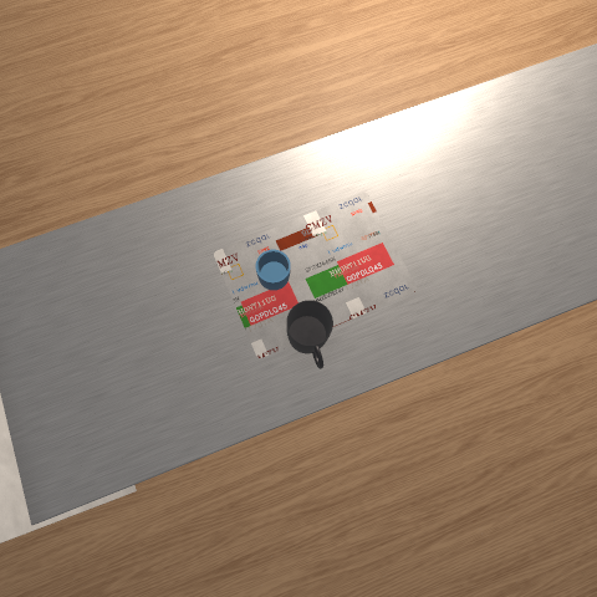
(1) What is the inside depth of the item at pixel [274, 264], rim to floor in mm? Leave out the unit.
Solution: 61
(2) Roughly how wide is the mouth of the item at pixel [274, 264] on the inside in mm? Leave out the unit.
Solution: 66
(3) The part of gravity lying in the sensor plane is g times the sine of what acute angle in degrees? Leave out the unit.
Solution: 15
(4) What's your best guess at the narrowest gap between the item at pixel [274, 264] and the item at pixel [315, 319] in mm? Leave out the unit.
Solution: 73
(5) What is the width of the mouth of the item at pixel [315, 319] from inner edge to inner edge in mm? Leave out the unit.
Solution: 90
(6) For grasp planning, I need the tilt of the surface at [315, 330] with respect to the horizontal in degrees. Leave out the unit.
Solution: 1
